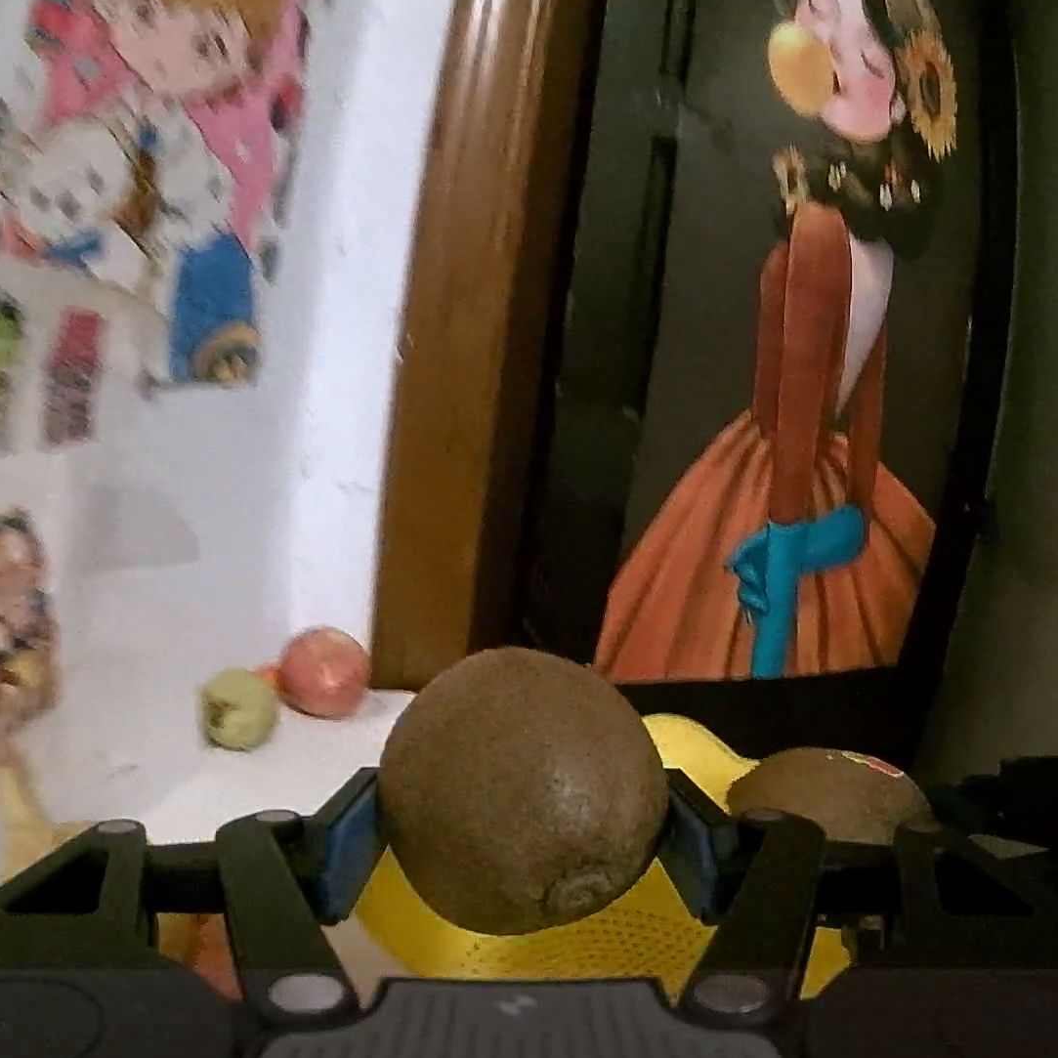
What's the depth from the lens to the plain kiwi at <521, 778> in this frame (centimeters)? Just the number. 11.9
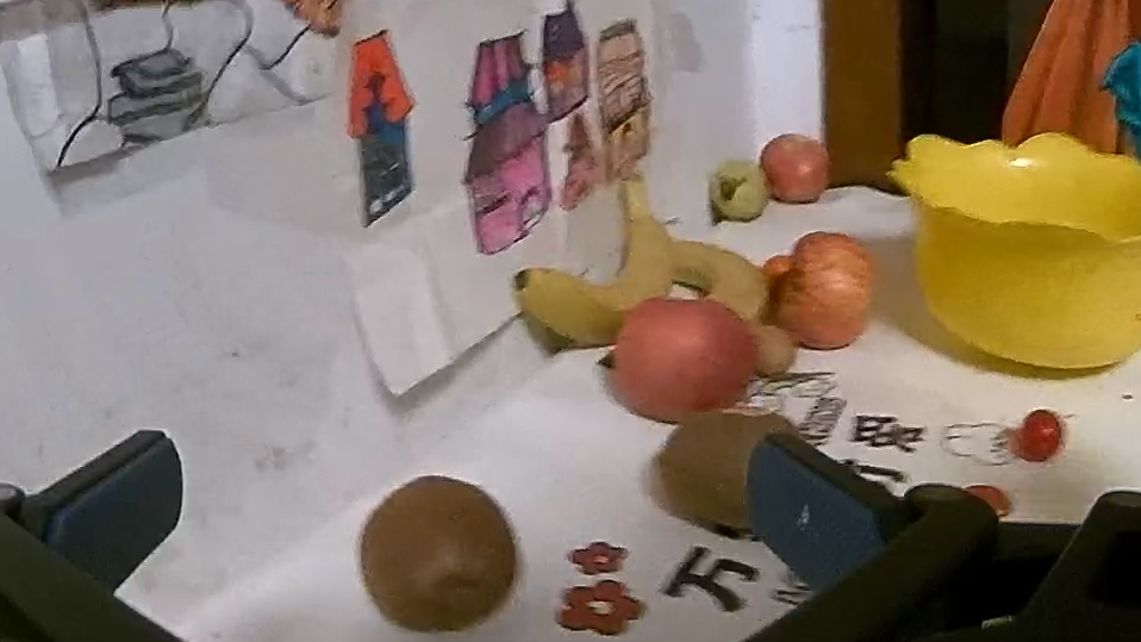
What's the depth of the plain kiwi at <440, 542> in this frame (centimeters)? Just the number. 28.3
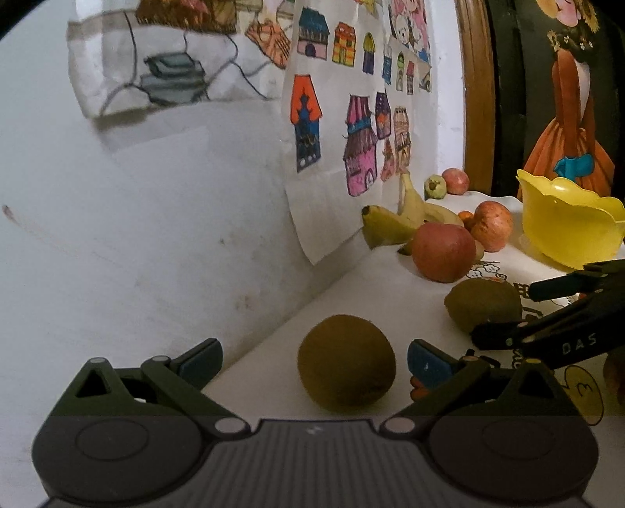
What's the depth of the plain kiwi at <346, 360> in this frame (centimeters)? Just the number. 14.5
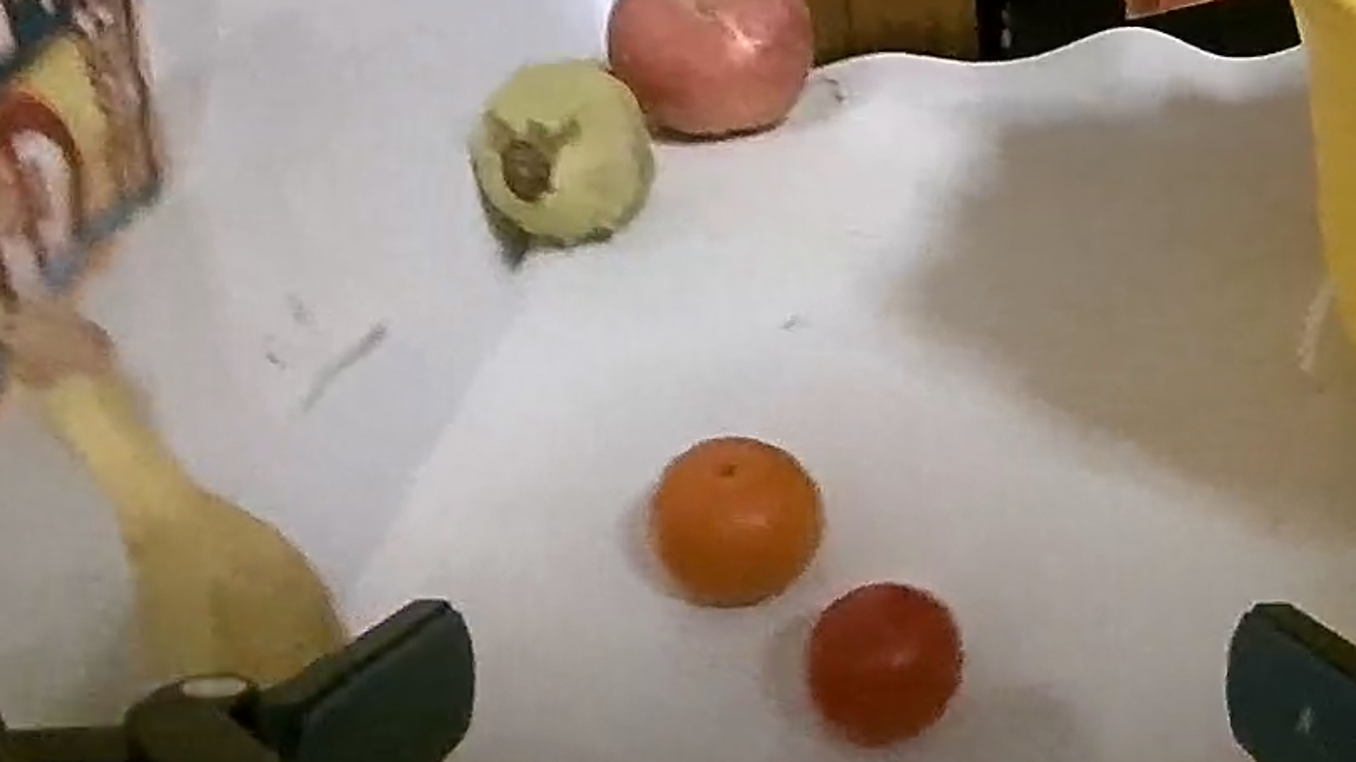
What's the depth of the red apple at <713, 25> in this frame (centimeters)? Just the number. 37.9
